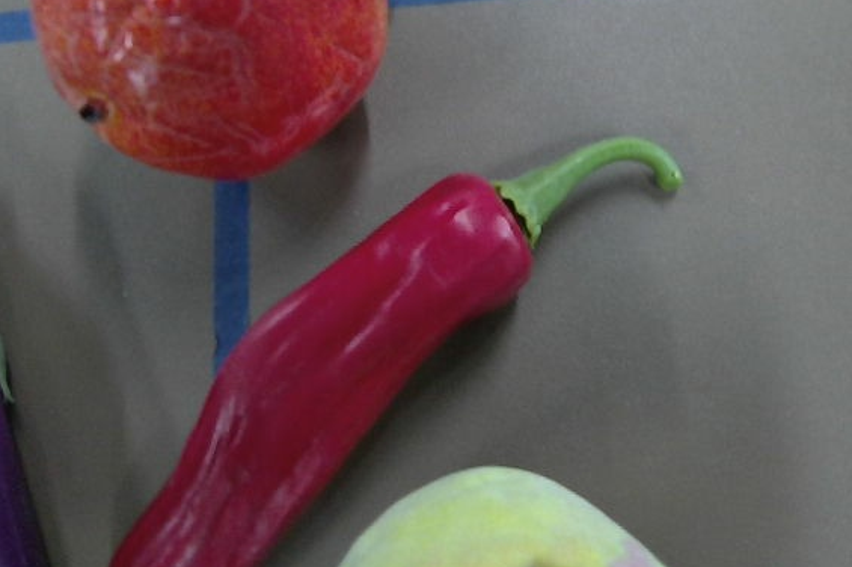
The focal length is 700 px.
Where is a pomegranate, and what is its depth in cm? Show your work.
Position in the image: (210, 12)
Endpoints: (33, 21), (386, 21)
Apparent size = 386 - 33 = 353 px
True size: about 7.4 cm
Distance = focal length * true size / apparent size = 700 * 7.4 / 353 = 14.7 cm
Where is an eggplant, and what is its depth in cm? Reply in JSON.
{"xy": [5, 555], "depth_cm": 15.8}
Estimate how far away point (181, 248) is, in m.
0.197
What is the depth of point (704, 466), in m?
0.178
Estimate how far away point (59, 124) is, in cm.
20.6
